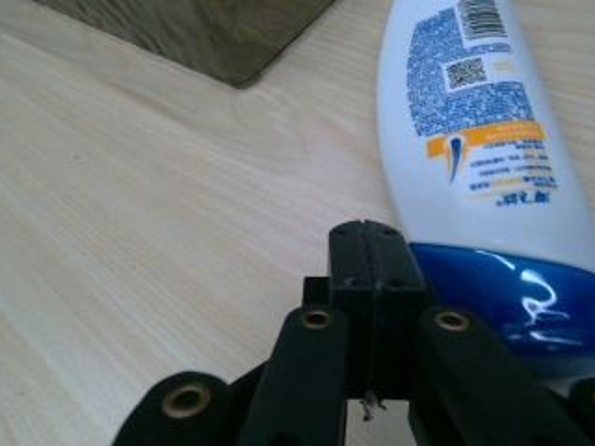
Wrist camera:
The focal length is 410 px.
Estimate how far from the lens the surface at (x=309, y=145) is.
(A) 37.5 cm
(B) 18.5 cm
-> (B) 18.5 cm
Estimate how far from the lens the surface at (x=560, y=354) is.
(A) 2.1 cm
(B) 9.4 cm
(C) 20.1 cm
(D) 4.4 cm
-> (B) 9.4 cm
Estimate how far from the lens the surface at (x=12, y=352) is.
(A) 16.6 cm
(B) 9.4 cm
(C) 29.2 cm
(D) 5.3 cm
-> (A) 16.6 cm
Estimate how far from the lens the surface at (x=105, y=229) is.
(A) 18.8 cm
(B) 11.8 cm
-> (A) 18.8 cm
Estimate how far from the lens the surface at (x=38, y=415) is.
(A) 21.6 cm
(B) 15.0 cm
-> (B) 15.0 cm
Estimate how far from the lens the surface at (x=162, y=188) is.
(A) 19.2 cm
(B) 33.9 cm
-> (A) 19.2 cm
